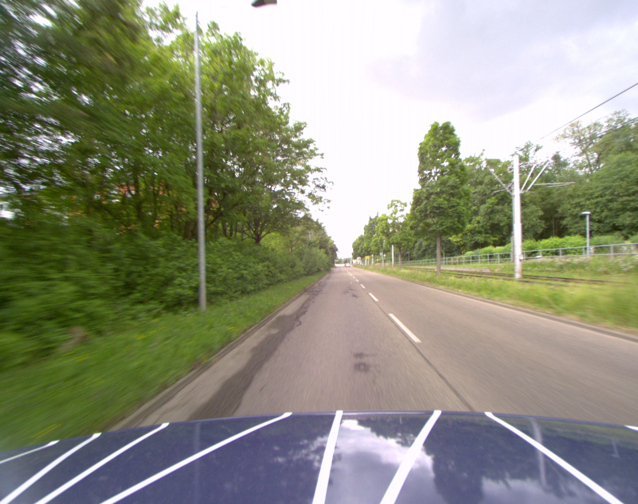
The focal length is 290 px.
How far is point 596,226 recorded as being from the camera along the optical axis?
3864 cm

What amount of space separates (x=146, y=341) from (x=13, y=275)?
2.52 meters

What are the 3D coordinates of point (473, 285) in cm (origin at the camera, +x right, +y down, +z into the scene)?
(687, 149, 1233)

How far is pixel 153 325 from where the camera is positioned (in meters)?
7.17

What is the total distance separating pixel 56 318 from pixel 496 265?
33.6m

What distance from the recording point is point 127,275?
7.66 m

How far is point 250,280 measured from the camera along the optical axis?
11499mm

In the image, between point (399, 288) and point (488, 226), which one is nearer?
point (399, 288)

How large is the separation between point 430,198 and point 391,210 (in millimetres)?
14739

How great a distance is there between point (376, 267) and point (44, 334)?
4394 cm

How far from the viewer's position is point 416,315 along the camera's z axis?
8.67 meters

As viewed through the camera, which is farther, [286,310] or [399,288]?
[399,288]

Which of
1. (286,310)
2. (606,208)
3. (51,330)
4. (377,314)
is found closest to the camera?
(51,330)

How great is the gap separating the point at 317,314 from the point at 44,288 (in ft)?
21.3

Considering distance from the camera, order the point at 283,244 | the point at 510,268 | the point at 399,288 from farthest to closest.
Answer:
1. the point at 283,244
2. the point at 510,268
3. the point at 399,288

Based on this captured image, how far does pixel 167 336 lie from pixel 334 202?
18.7 m

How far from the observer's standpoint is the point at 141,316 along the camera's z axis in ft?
23.1

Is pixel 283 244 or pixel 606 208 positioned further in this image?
pixel 606 208

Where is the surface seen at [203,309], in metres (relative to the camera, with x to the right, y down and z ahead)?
(-3.03, 1.53, 7.90)

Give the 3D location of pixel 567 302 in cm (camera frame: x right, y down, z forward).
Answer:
(660, 135, 717)

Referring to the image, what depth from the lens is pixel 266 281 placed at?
47.6 ft

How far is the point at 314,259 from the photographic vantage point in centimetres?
2929

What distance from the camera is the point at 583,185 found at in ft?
145
